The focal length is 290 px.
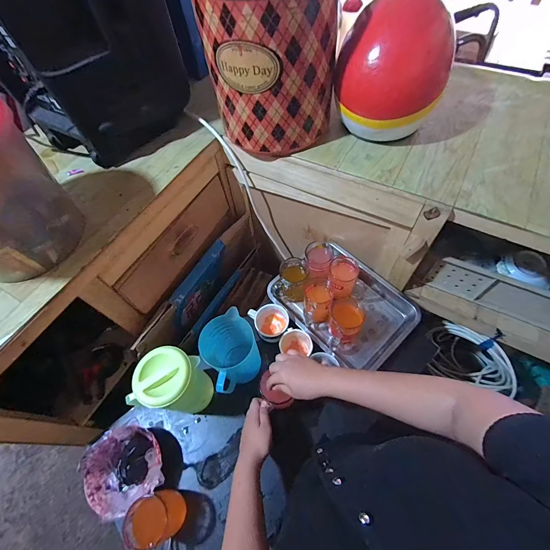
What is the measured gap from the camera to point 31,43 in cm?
50.3

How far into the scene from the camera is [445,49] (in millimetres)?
557

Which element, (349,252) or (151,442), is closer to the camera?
(151,442)

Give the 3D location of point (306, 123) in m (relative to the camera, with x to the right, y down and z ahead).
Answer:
(0.069, -0.329, 0.631)

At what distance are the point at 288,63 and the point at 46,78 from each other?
0.449 metres

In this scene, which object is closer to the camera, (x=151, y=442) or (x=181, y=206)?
(x=151, y=442)

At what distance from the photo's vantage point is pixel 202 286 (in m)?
0.939

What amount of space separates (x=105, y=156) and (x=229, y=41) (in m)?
0.383

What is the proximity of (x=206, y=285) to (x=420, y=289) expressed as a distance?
65.0 cm

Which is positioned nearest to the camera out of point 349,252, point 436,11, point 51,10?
point 51,10

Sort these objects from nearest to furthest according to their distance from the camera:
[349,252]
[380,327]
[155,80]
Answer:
[155,80] → [380,327] → [349,252]

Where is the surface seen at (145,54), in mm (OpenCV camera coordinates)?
(-269, -458, 604)

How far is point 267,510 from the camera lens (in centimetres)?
59.0

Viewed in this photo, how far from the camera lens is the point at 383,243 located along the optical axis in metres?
0.764

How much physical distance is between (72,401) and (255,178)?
729mm

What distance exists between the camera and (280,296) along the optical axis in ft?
2.597

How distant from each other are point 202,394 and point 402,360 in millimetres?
480

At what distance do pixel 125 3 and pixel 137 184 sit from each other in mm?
326

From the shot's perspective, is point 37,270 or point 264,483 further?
point 264,483

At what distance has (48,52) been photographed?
52.1 centimetres

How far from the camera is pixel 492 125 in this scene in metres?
0.690

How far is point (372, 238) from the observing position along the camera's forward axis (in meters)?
0.771

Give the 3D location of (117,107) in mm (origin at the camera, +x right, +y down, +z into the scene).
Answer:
(-340, -360, 625)
